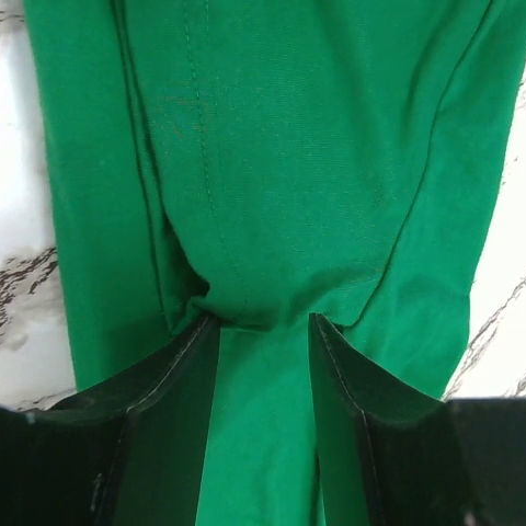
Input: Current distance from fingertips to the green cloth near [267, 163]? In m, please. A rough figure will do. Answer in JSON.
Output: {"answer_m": 0.05}
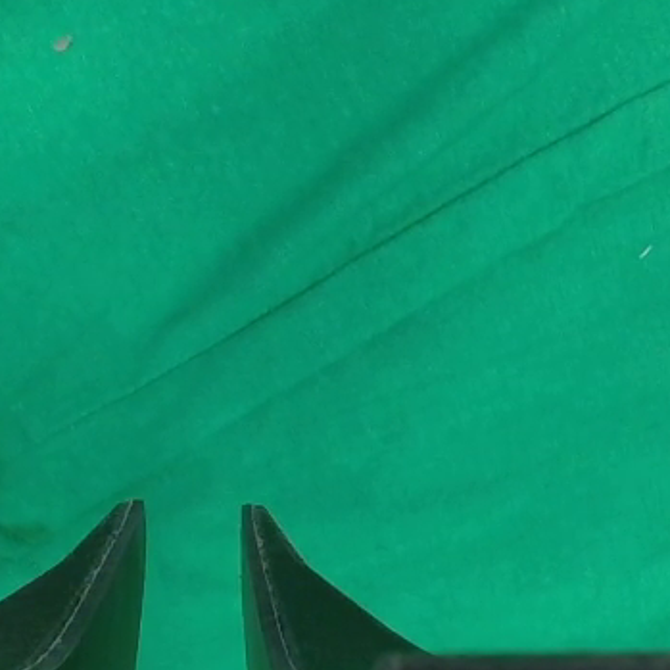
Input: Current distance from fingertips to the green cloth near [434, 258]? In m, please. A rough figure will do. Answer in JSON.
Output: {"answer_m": 0.08}
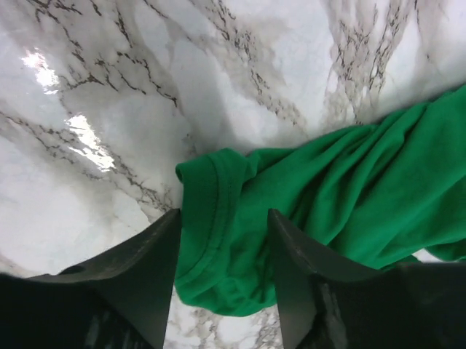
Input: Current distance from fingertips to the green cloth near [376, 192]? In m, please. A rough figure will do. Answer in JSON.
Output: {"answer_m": 0.09}
